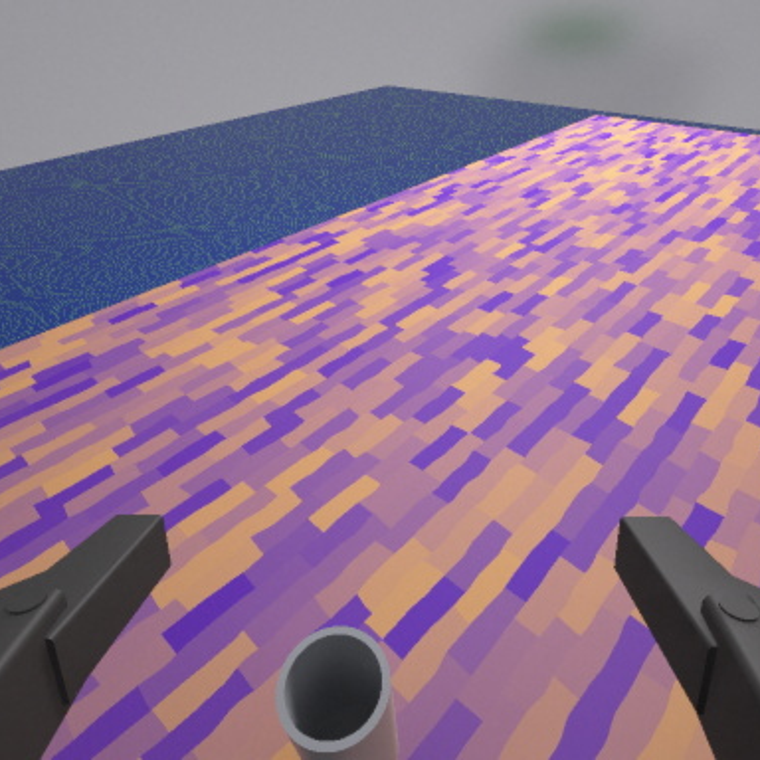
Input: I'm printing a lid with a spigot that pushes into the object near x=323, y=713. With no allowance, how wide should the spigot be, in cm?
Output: 2.8cm
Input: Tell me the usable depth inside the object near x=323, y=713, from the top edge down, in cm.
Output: 5.6cm
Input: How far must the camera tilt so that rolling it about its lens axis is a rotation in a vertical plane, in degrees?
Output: 38°
